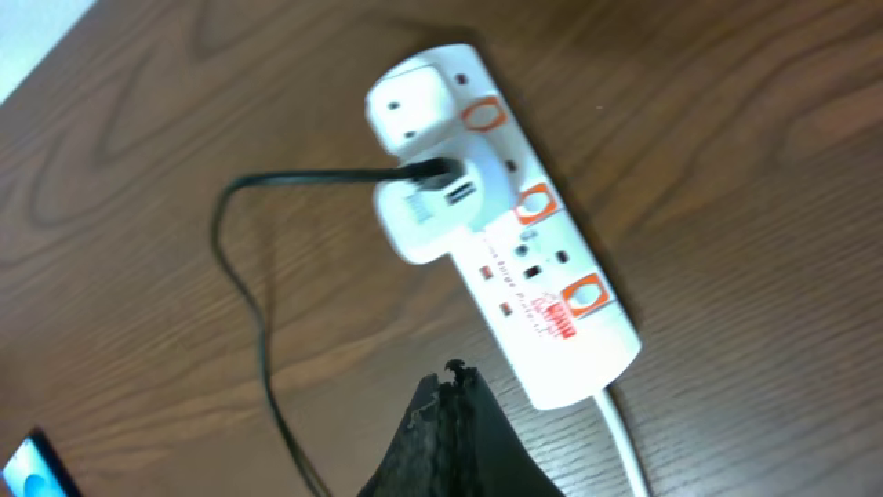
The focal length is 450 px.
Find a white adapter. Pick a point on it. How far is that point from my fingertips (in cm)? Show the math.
Where the fingertips would meet: pixel (436, 410), depth ≈ 9.5 cm
White adapter: pixel (486, 216), depth ≈ 21.8 cm
Forward = object depth − fingertip depth = 21.8 − 9.5 = 12.3 cm
Right of the fingertips ≈ 2.4 cm
Down from the fingertips ≈ -4.9 cm
Distance = √(forward² + right² + down²) = √(12.3² + 2.4² + (-4.9)²) = 13.5 cm
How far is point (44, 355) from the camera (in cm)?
41.6
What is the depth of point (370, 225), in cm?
29.9
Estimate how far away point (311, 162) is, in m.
0.310
